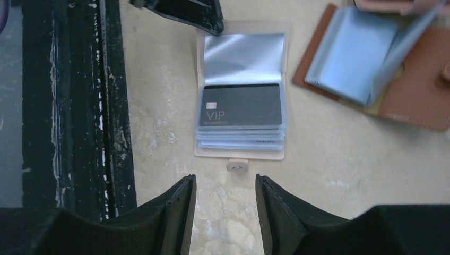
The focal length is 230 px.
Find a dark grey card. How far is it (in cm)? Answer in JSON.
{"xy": [236, 104], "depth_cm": 25.4}
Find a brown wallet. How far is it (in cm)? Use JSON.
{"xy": [413, 102], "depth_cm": 22.6}
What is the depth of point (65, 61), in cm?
31.3
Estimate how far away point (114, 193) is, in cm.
28.3
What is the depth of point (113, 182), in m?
0.286
